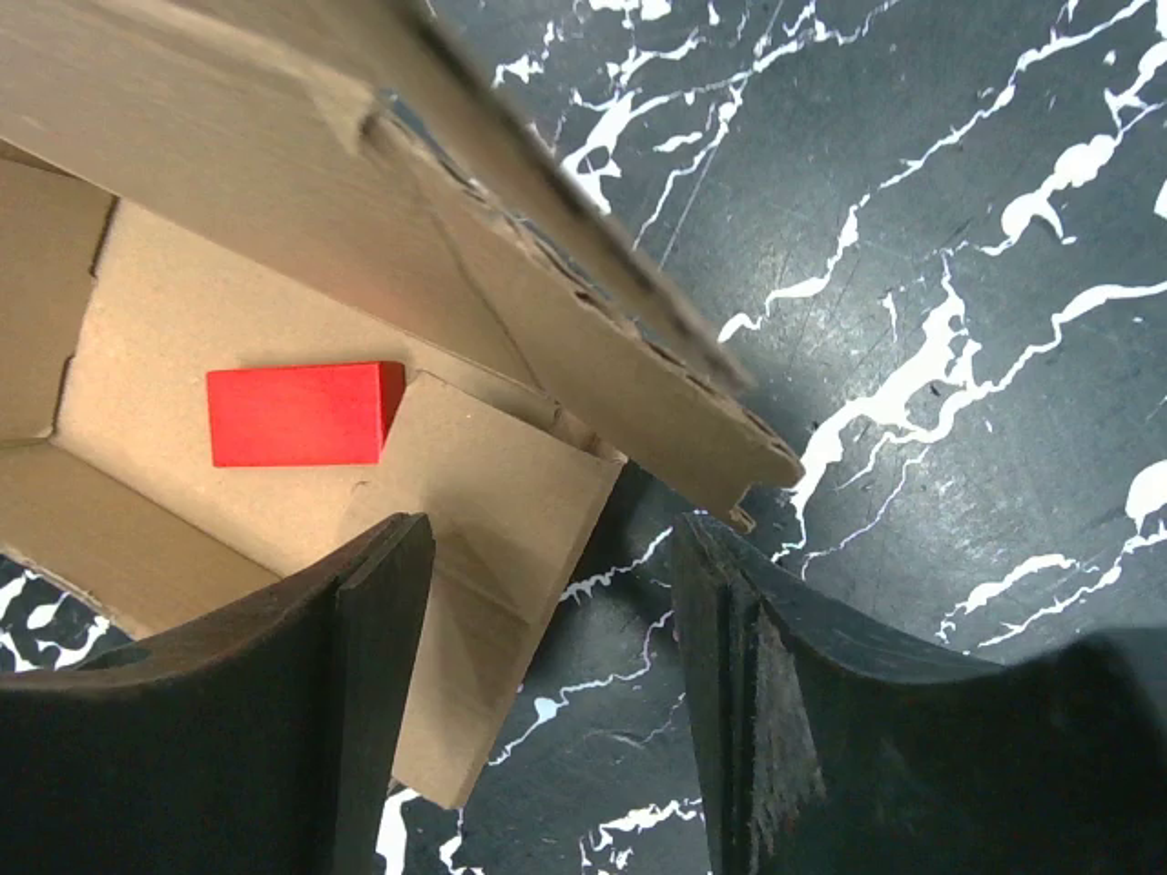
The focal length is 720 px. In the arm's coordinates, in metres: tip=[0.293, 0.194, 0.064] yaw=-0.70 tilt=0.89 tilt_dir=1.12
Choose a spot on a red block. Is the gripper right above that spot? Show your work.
Red block: pixel (318, 414)
Where the gripper would land: (545, 525)
Gap right in the picture ≈ -0.078 m
Gap up in the picture ≈ 0.022 m
Picture right, in the arm's axes = (cos(yaw), sin(yaw)) = (cos(-0.70), sin(-0.70)) = (0.765, -0.644)
Picture up, in the arm's axes = (-sin(yaw), cos(yaw)) = (0.644, 0.765)
Move = gap right × picture right + gap up × picture up = -0.078 × (0.765, -0.644) + 0.022 × (0.644, 0.765) = (-0.046, 0.067) m
Target = tip + move = (0.293, 0.194) + (-0.046, 0.067) = (0.247, 0.261) m
Distance to move = √((-0.046)² + 0.067²) = 0.081 m
Lined up (within 0.02 m)? 0.081 ≥ 0.02, so no
